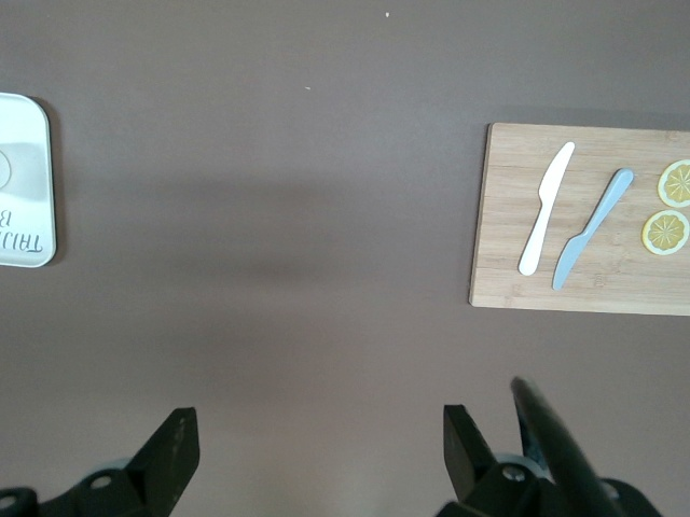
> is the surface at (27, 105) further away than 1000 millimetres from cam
no
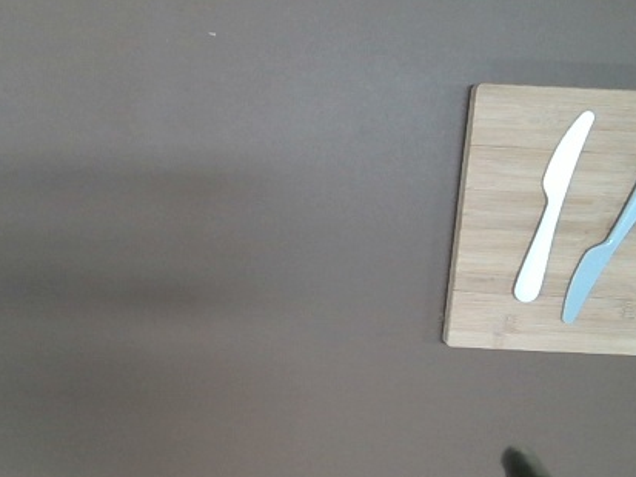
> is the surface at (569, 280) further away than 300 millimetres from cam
yes
